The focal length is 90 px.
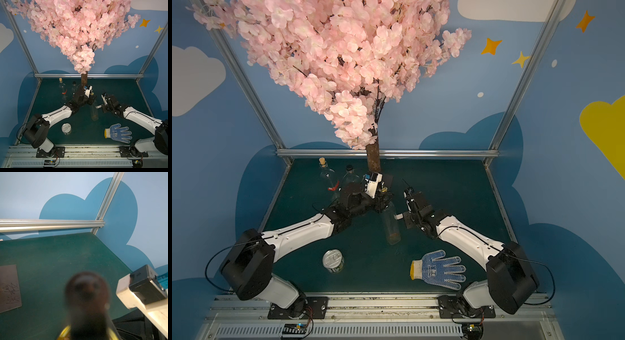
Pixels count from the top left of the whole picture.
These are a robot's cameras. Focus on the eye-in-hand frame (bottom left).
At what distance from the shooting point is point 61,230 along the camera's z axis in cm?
53.2

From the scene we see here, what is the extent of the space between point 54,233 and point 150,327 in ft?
1.642

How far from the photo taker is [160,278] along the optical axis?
0.318 ft

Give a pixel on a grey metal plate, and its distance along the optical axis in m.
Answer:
[5, 288], 0.261 m

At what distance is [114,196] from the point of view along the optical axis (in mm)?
589

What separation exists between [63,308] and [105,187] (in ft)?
2.008

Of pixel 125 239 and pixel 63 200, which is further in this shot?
pixel 125 239

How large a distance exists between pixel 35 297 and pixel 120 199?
625 mm

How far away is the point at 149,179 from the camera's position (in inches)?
18.12

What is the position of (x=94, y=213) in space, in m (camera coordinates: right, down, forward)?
(0.068, -0.258, 0.633)

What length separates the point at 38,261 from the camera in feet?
1.180

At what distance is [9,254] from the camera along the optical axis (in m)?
0.340

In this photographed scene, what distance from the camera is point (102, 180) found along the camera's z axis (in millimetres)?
521

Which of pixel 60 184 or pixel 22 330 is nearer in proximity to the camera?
pixel 22 330

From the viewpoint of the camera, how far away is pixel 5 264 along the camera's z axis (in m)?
0.308

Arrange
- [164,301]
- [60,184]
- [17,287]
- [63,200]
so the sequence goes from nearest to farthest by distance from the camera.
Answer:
[164,301], [17,287], [60,184], [63,200]

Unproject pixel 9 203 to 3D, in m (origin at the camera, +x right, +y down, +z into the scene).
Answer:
(-0.254, -0.167, 0.344)

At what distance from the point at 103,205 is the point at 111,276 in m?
0.428
